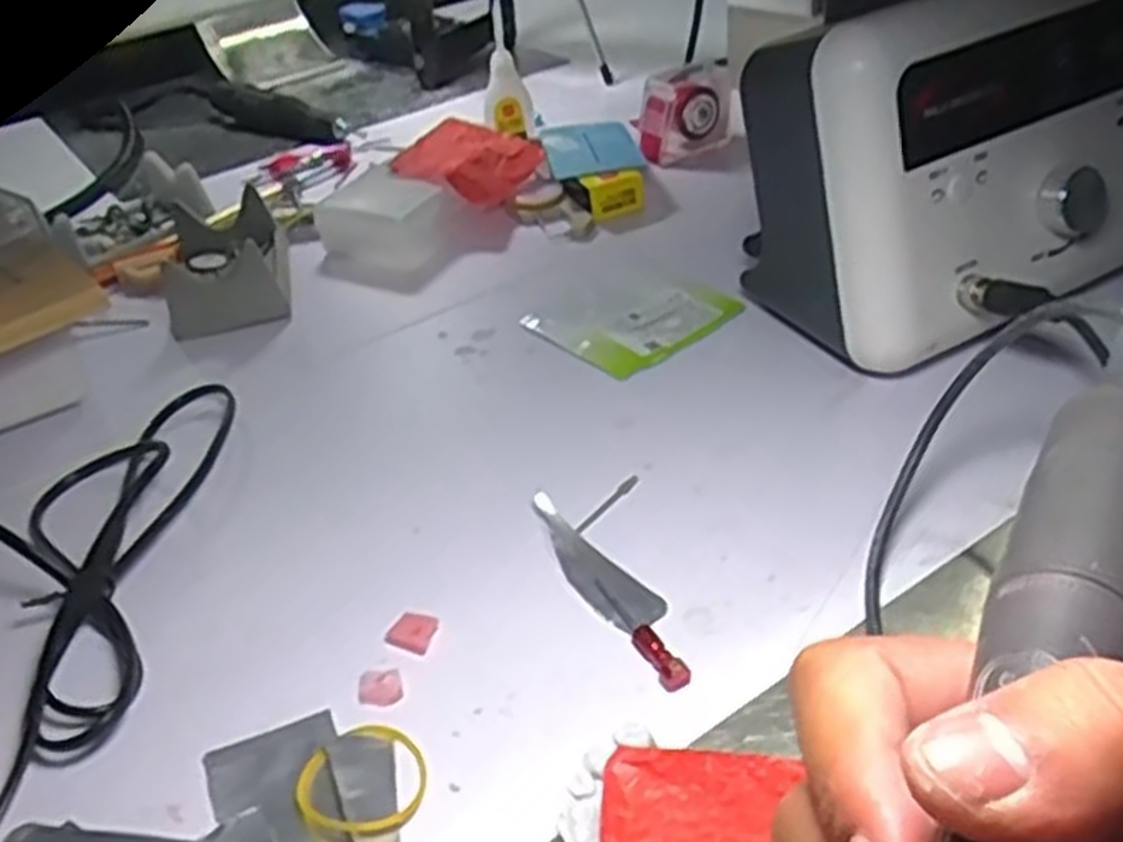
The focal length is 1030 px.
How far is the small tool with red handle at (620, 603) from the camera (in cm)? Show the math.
Endpoints: (532, 501), (691, 675)
True size ~ 8.8 cm
Size in pixels = sqrt((691 - 532)**2 + (675 - 501)**2) = 236 px
Distance from the camera = focal length * true size / size in pixels = 1030 * 8.8 / 236 = 38.4 cm
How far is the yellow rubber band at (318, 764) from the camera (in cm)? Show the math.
Endpoints: (296, 782), (427, 782)
True size ~ 4.2 cm
Size in pixels = 427 - 296 = 131 px
Distance from the camera = focal length * true size / size in pixels = 1030 * 4.2 / 131 = 33.0 cm
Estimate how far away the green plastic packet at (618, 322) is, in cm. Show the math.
Endpoints: (519, 323), (744, 304)
True size ~ 11.9 cm
Size in pixels = sqrt((744 - 519)**2 + (323 - 304)**2) = 226 px
Distance from the camera = focal length * true size / size in pixels = 1030 * 11.9 / 226 = 54.2 cm
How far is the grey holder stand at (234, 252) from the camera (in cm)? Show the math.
Endpoints: (248, 182), (248, 327)
True size ~ 8.4 cm
Size in pixels = 327 - 182 = 145 px
Distance from the camera = focal length * true size / size in pixels = 1030 * 8.4 / 145 = 59.7 cm
